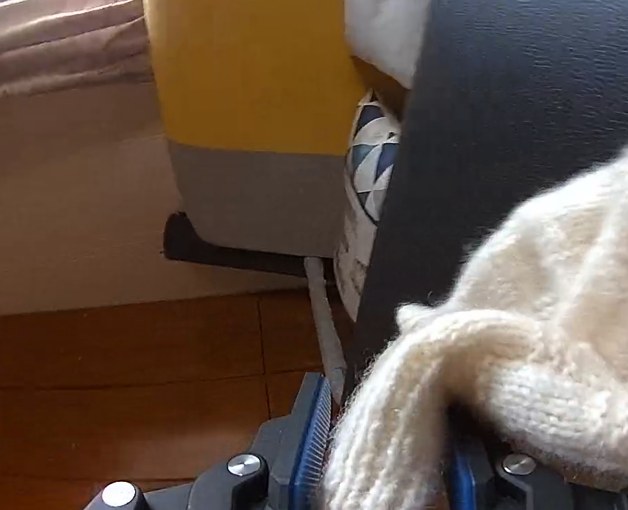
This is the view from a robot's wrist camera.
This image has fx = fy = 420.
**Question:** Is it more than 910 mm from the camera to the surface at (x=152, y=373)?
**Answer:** yes

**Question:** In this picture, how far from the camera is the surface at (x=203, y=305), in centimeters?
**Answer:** I'd say 174.3 cm.

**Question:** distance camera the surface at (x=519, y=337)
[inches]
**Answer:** 3.1 in, roughly.

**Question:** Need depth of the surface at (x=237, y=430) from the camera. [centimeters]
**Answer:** Depth: 141.0 cm.

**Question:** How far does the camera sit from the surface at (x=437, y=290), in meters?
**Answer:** The depth is 0.239 m.

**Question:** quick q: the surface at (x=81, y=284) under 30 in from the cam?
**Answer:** no

